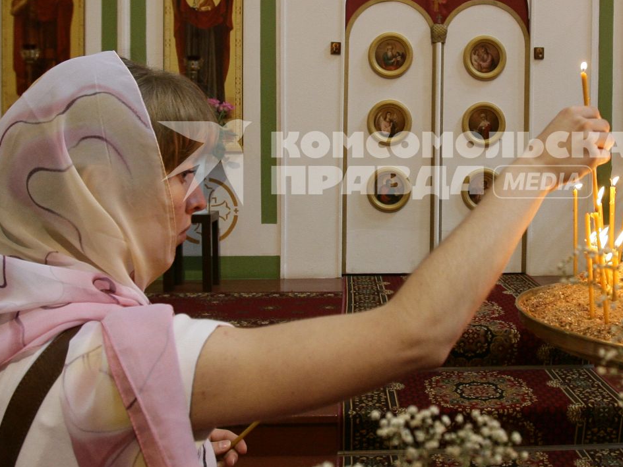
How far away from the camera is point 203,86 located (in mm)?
6537

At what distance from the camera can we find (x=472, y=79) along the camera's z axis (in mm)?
6566

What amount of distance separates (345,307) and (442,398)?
163 cm

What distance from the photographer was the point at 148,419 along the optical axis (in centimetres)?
101

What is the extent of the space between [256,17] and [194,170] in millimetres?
5517

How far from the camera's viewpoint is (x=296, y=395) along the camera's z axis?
1.00 meters

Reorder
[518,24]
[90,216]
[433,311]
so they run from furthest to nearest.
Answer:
[518,24] → [90,216] → [433,311]

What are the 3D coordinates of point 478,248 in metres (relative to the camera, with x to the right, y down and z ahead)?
(0.24, 0.02, 1.01)

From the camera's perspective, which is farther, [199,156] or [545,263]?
[545,263]

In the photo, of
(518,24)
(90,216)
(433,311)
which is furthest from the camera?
(518,24)

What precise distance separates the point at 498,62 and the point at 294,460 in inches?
169

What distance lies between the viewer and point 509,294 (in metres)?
5.63

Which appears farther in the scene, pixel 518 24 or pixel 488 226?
pixel 518 24

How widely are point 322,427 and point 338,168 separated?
10.5 ft

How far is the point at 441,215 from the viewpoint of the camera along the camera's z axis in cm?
667

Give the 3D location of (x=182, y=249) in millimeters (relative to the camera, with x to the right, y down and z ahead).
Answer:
(-1128, 126, 6627)

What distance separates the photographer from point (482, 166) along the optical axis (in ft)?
21.8

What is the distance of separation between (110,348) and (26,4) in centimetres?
642

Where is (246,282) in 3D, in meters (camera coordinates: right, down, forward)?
(-0.56, 0.43, 6.54)

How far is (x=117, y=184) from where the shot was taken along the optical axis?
3.90 ft

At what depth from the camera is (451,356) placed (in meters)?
4.53

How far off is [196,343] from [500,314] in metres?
4.22

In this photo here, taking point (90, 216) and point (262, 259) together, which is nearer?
point (90, 216)
